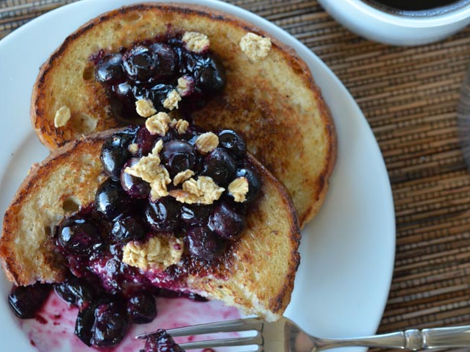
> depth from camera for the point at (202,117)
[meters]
0.365 m
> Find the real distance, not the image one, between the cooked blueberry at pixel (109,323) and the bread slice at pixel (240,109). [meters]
0.102 m
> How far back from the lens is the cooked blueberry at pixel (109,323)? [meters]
0.357 m
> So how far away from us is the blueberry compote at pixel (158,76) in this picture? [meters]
0.341 m
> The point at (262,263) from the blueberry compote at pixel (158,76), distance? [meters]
0.083 m
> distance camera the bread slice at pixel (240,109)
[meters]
0.367 m
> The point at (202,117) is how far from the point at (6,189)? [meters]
0.087 m
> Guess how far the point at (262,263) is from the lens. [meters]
0.349 m
